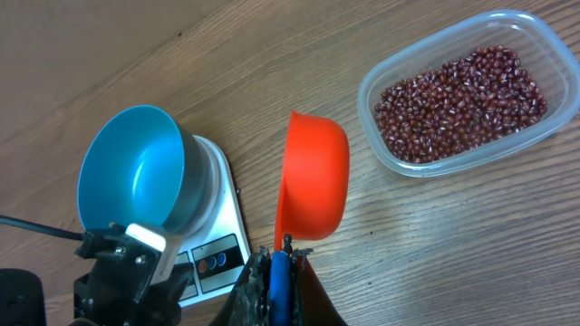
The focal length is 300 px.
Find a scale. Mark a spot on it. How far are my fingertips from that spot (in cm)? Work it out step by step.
Where the fingertips would meet: at (286, 269), depth ≈ 9.5 cm
Scale: at (214, 248), depth ≈ 36.0 cm
Ahead = object depth − fingertip depth = 36.0 − 9.5 = 26.5 cm
Right of the fingertips ≈ -9.0 cm
Down from the fingertips ≈ 7.2 cm
Straight-line distance = √(ahead² + right² + down²) = √(26.5² + (-9.0)² + 7.2²) = 28.9 cm
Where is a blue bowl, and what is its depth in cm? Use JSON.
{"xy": [141, 185], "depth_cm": 40.5}
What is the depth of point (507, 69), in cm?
26.5
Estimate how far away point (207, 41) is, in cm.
48.7
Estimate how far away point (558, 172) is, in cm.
26.5
